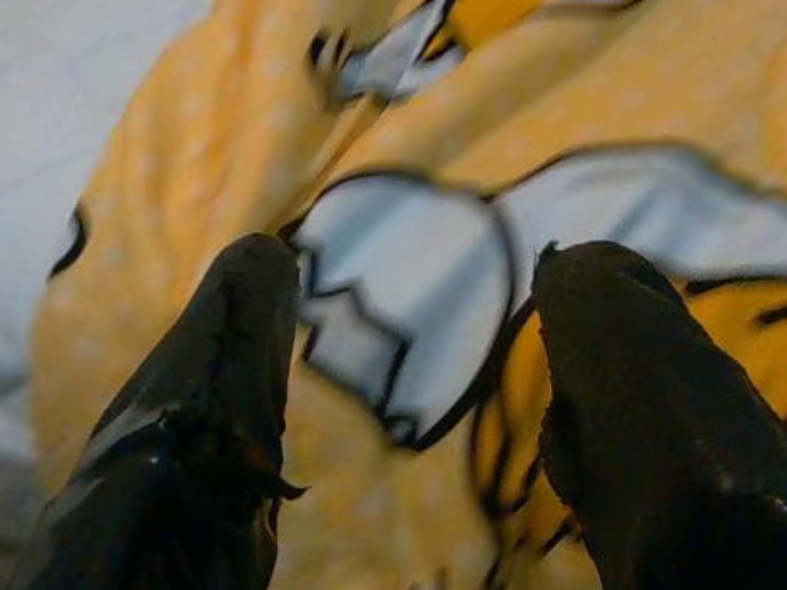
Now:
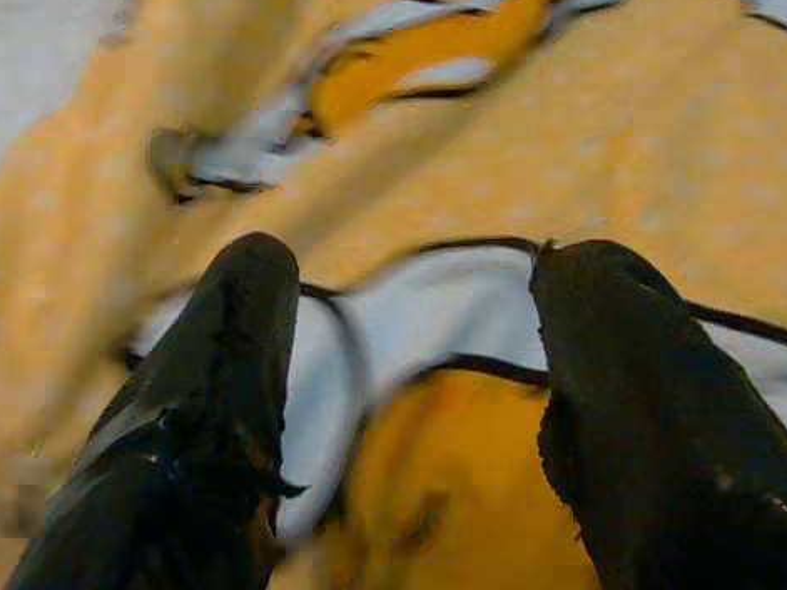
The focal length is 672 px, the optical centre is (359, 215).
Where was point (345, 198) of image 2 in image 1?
[491, 106]
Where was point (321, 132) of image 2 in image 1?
[466, 46]
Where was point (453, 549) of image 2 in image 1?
hidden
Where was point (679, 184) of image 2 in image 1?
out of view
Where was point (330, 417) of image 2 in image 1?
[486, 305]
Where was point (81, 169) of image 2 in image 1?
[226, 77]
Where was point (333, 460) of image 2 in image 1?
[488, 347]
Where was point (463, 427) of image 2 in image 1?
hidden
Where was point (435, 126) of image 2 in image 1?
[580, 41]
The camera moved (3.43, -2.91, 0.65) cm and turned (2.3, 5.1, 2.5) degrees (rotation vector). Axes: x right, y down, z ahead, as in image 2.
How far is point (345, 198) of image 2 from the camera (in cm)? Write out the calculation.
Match in image 1: (491, 106)
Lens distortion: small
With the camera's turn undone = (491, 106) rotated by (-2.3, -5.1, -2.5) degrees = (425, 131)
Shift in x = 425 - 345 = 80 px
Pixels from centre = 425 - 359 = 66 px
Depth = (focal length * move right - pixels from centre * move ahead) / shift = (672 * 3.43 - 66 * 0.65) / 80 = (2304.96 - 42.9) / 80 = 2262.06 / 80 = 28.3 cm
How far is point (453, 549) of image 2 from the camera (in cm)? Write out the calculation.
Match in image 1: hidden, so can't triangulate
Estimated depth: about 21.4 cm
